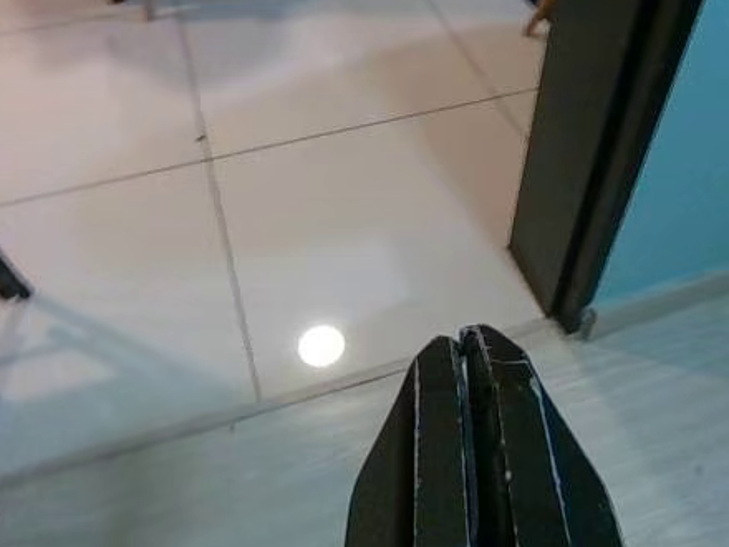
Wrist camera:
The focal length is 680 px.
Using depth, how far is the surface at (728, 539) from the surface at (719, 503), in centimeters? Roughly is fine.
I'd say 4 centimeters.

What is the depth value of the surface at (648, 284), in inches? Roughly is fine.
About 36 inches.

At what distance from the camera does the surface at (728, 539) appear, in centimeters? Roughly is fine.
79 centimeters from the camera.

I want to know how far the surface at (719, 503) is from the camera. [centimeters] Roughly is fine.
I'd estimate 81 centimeters.

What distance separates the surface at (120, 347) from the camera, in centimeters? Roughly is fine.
97 centimeters.

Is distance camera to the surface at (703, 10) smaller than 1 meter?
Yes

